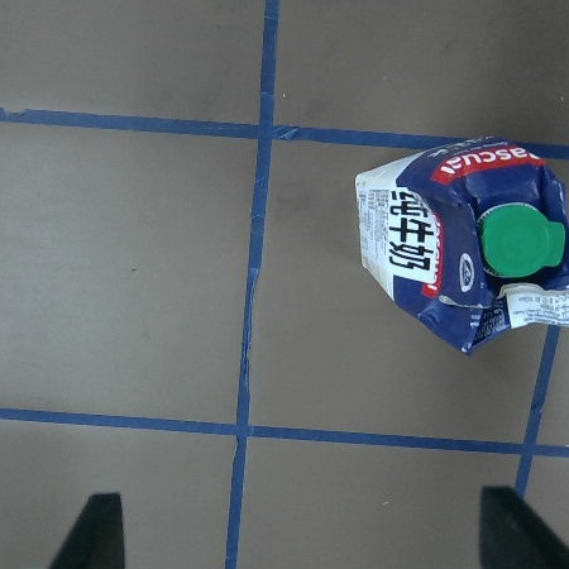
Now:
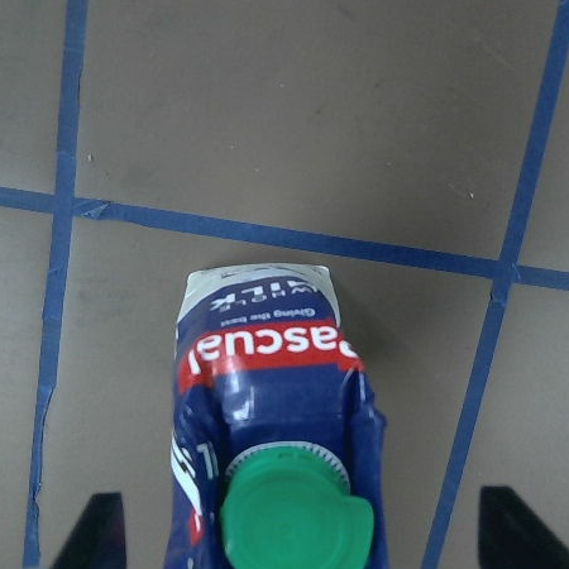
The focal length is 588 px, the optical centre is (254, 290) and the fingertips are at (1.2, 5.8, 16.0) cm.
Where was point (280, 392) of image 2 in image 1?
[501, 179]
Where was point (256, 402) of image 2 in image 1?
[489, 185]
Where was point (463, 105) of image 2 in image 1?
[552, 32]
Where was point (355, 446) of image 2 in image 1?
[547, 202]
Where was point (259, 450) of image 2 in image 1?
[495, 208]
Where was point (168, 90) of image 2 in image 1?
[338, 41]
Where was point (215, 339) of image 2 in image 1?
[457, 158]
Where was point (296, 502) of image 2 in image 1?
[523, 227]
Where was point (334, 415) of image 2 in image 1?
[533, 188]
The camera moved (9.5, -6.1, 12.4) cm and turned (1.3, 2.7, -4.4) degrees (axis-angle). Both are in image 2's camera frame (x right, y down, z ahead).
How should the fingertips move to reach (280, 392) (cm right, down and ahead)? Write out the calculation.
Match in image 1: (501, 179)
Lens distortion: small
Corrected for the turn = (501, 179) rotated by (-1.3, -2.7, 4.4) degrees = (475, 212)
Disparity in x = 475 − 280 = 195 px
Pixels from centre = 475 − 254 = 221 px
Depth = (focal length × move right − pixels from centre × move ahead) / disparity = (588 × 9.5 − 221 × 12.4) / 195 = (5586 − 2740.4) / 195 = 2845.6 / 195 = 14.6 cm
Right of the camera = (x − centre x) × depth / focal length = (280 − 254) × 14.6 / 588 = 0.6 cm
Down from the camera = (y − centre y) × depth / focal length = (392 − 290) × 14.6 / 588 = 2.5 cm
From the fingertips = (right, down, depth) − fingertips = (0.6, 2.5, 14.6) − (1.2, 5.8, 16.0) = (-0.6, -3.3, -1.4) cm
Would the fingertips close on that exact spot? no
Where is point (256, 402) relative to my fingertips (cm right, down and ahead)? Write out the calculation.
Match in image 1: (489, 185)
Lens distortion: small
Corrected for the turn = (489, 185) rotated by (-1.3, -2.7, 4.4) degrees = (463, 217)
Disparity in x = 463 − 256 = 207 px
Pixels from centre = 463 − 254 = 209 px
Depth = (focal length × move right − pixels from centre × move ahead) / disparity = (588 × 9.5 − 209 × 12.4) / 207 = (5586 − 2591.6) / 207 = 2994.4 / 207 = 14.5 cm
Right of the camera = (x − centre x) × depth / focal length = (256 − 254) × 14.5 / 588 = 0.0 cm
Down from the camera = (y − centre y) × depth / focal length = (402 − 290) × 14.5 / 588 = 2.8 cm
From the fingertips = (right, down, depth) − fingertips = (0.0, 2.8, 14.5) − (1.2, 5.8, 16.0) = (-1.2, -3.0, -1.5) cm
Would the fingertips close on that exact spot? no
